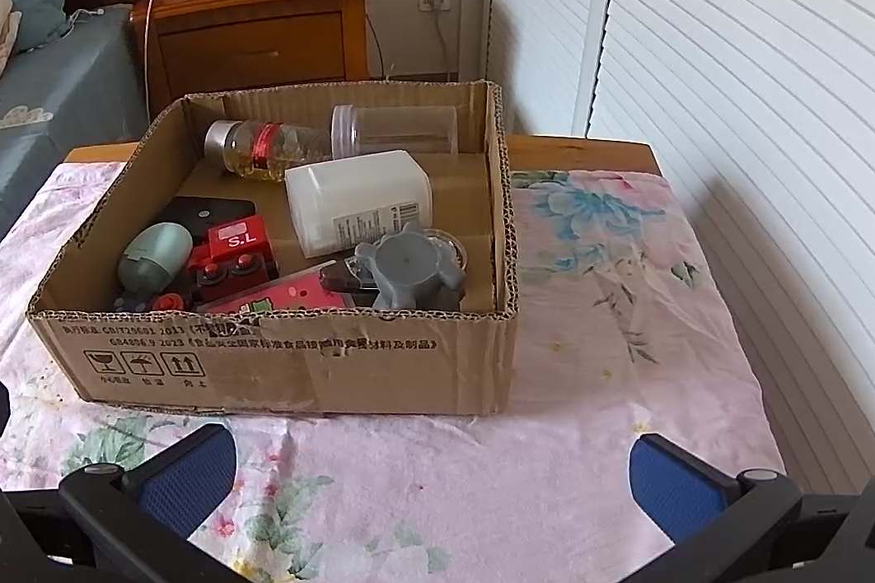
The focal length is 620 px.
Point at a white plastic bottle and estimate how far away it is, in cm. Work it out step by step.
Location: (362, 210)
Endpoints: (291, 216), (429, 181)
Apparent size = sqrt((429 - 291)^2 + (216 - 181)^2) = 142 px
Physical size ≈ 8.6 cm
Depth = focal length * physical size / apparent size = 620 * 8.6 / 142 = 37.5 cm
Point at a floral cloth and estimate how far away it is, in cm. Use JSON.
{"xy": [456, 494], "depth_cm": 28.9}
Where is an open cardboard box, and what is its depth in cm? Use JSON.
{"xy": [292, 366], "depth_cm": 28.7}
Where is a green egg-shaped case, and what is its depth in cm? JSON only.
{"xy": [156, 255], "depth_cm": 33.7}
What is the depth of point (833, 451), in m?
0.417
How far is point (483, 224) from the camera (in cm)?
40.7
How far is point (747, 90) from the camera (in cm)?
49.0
